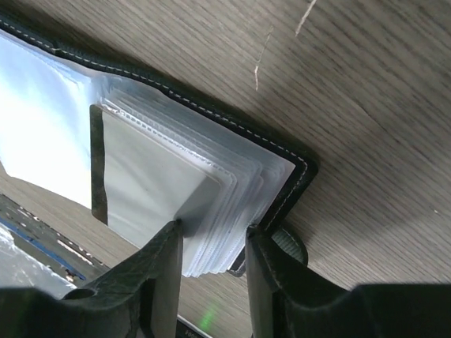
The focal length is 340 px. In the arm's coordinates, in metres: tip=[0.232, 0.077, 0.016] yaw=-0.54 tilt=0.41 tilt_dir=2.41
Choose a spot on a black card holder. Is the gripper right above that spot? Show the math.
Black card holder: pixel (0, 20)
Going straight down, the gripper lands at: (214, 228)
Error right in the picture ≈ -0.082 m
Error up in the picture ≈ 0.075 m
Picture right, in the arm's axes = (cos(yaw), sin(yaw)) = (cos(-0.54), sin(-0.54)) = (0.858, -0.514)
Picture up, in the arm's axes = (-sin(yaw), cos(yaw)) = (0.514, 0.858)
Move = error right × picture right + error up × picture up = -0.082 × (0.858, -0.514) + 0.075 × (0.514, 0.858) = (-0.032, 0.106) m
Goal = tip + move = (0.232, 0.077) + (-0.032, 0.106) = (0.200, 0.183) m
Length of the move = √((-0.032)² + 0.106²) = 0.111 m
Lined up (within 0.02 m)? 0.111 ≥ 0.02, so no
